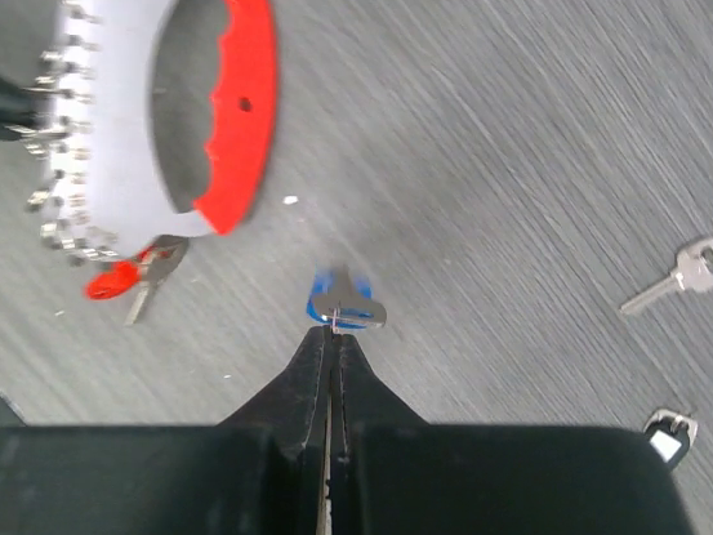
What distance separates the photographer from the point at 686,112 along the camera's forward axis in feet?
0.77

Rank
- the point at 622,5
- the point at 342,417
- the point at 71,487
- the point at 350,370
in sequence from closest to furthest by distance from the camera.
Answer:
1. the point at 71,487
2. the point at 342,417
3. the point at 350,370
4. the point at 622,5

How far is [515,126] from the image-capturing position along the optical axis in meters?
0.24

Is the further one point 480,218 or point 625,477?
point 480,218

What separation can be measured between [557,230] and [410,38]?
11.2cm

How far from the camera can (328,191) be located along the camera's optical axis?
0.794 feet

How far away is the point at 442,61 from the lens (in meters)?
0.23

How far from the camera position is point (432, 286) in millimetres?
248

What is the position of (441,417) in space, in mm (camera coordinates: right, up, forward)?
(43, -77, 258)

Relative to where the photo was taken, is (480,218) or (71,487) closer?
(71,487)

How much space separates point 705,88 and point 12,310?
1.154 ft

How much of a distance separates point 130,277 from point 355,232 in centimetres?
10.9

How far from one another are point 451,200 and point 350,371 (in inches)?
6.04

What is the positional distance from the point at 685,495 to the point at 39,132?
341mm

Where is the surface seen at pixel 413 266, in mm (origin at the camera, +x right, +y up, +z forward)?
(27, 0, 247)

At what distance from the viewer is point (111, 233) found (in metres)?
0.20

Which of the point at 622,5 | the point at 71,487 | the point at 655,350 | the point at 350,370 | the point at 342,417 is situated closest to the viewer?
the point at 71,487

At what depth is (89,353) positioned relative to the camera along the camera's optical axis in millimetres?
256

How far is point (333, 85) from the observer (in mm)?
235

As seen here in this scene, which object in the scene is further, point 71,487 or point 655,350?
point 655,350

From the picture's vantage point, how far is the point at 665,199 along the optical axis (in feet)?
0.79

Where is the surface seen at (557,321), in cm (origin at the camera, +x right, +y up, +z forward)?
(9.8, -2.7, 24.9)

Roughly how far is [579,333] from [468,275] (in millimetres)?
62
